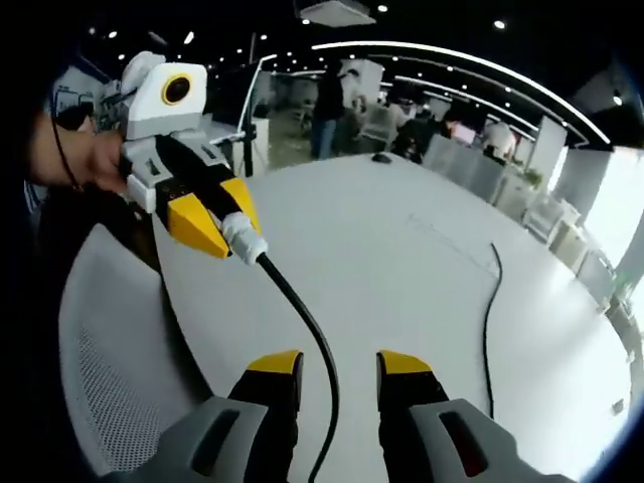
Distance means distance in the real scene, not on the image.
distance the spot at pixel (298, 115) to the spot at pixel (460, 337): 500.3 centimetres
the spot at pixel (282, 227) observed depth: 44.6 centimetres
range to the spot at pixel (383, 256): 42.3 centimetres
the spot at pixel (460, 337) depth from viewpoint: 29.1 centimetres
